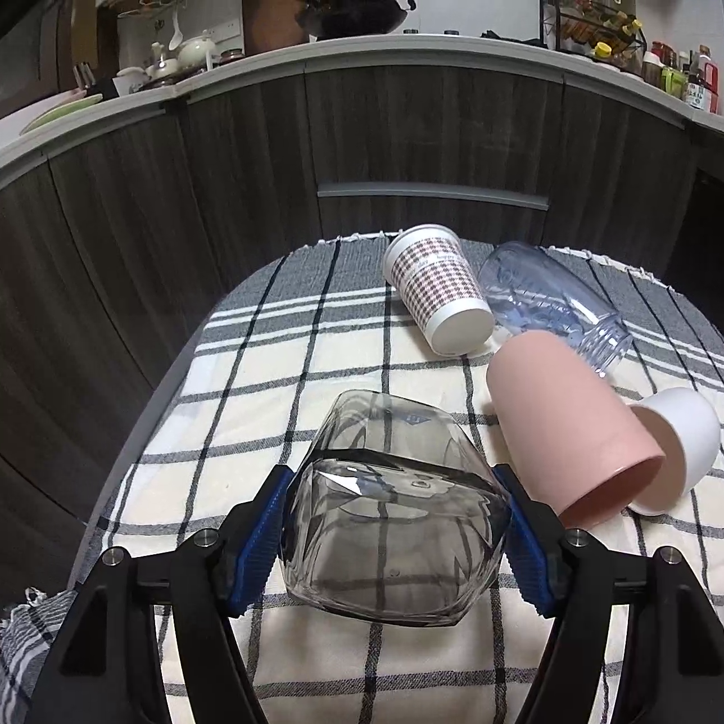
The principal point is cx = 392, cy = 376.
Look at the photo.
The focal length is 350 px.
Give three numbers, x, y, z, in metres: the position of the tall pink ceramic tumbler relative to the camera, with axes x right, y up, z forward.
(0.082, -0.032, 0.129)
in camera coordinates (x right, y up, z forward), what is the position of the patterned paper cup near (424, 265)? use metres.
(0.025, 0.089, 0.252)
